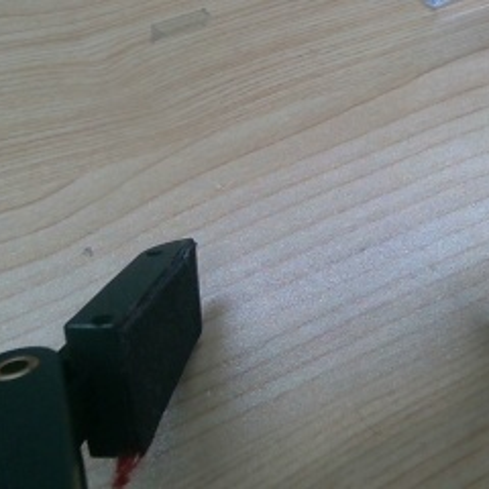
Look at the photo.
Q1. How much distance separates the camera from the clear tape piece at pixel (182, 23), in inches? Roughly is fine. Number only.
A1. 6

